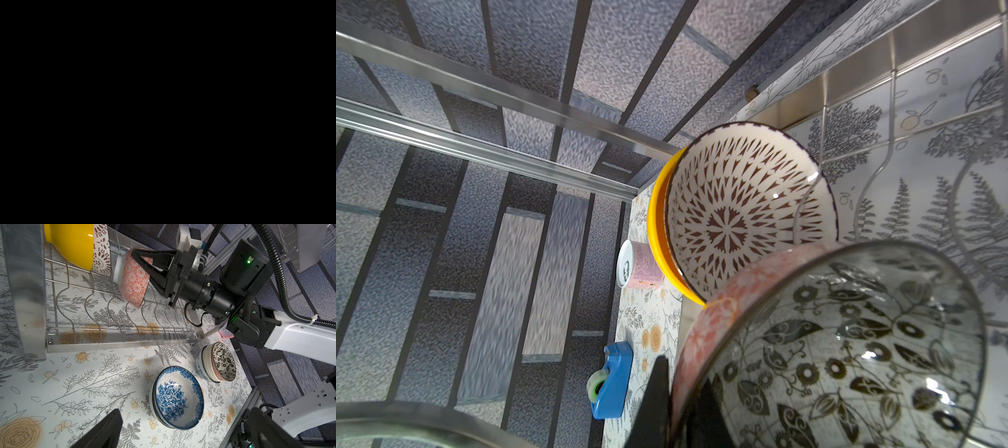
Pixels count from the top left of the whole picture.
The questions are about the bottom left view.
To line the gripper up with the cream patterned bowl near (101, 250), it should move fourteen centimetres to the left and twelve centimetres up.
The arm's lateral step to align the jaws with the pink bowl near (133, 284) is nine centimetres to the left.
The fingertips would draw level with the yellow bowl near (72, 244) after a forward move of nineteen centimetres.
In the wrist camera image, the vertical offset of the yellow bowl near (72, 244) from the gripper's pointing line is twelve centimetres up.
The left/right gap between the gripper fingers and the yellow bowl near (72, 244) measures eighteen centimetres to the left.
